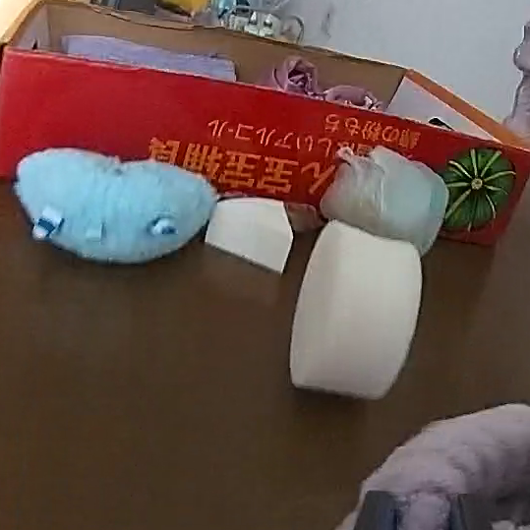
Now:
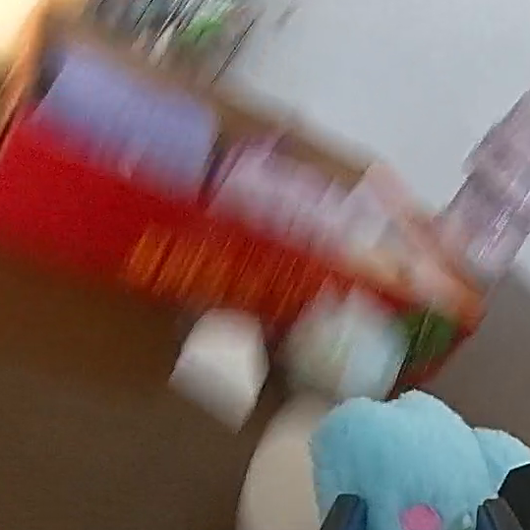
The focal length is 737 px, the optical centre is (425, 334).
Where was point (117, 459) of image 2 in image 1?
[134, 313]
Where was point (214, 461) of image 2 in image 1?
[247, 309]
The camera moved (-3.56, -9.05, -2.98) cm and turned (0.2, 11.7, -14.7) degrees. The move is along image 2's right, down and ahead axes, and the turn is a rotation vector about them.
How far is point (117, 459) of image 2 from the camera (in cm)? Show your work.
Same point in image 1: (134, 313)
Lens distortion: too large to triangulate
Estimated depth: about 26.7 cm
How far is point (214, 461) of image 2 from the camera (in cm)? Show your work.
Same point in image 1: (247, 309)
Lens distortion: too large to triangulate
Estimated depth: about 30.7 cm
